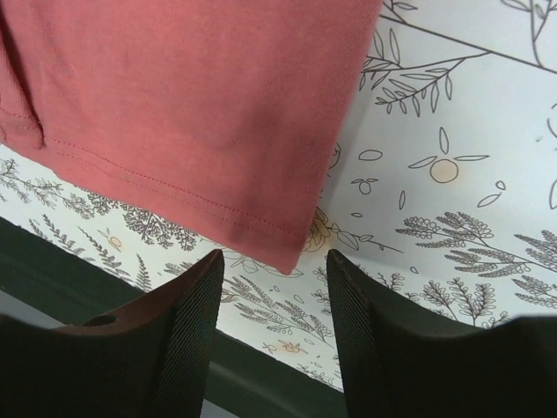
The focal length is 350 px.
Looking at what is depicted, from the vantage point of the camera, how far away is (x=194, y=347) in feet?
0.318

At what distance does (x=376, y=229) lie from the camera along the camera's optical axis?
5.62 inches

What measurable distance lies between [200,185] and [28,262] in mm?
210

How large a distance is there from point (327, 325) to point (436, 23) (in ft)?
0.492

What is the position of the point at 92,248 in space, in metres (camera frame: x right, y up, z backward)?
(-0.123, -0.026, -0.228)

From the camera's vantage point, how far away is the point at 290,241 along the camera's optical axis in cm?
15.2

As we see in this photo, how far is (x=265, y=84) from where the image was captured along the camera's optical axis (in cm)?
11.8

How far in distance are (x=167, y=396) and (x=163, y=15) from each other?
0.386ft

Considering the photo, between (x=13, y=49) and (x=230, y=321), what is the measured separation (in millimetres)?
180

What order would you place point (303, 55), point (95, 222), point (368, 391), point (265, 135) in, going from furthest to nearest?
point (95, 222), point (265, 135), point (303, 55), point (368, 391)

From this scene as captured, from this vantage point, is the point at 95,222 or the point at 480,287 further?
the point at 95,222

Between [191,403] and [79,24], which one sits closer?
[191,403]

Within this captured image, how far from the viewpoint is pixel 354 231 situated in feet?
0.483

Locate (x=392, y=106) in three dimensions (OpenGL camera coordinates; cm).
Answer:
(3.7, 3.4, -11.3)

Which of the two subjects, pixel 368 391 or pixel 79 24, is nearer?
pixel 368 391

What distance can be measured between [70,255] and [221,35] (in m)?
0.204

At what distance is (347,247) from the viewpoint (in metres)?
0.154

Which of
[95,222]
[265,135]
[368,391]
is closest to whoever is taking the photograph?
[368,391]

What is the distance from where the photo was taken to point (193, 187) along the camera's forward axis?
0.158 metres

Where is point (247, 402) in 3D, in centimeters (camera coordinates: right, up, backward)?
(-2.6, -16.2, -28.6)

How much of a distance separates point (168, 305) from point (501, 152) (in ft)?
0.360

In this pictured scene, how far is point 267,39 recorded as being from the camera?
11.0 centimetres

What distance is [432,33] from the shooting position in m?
0.098
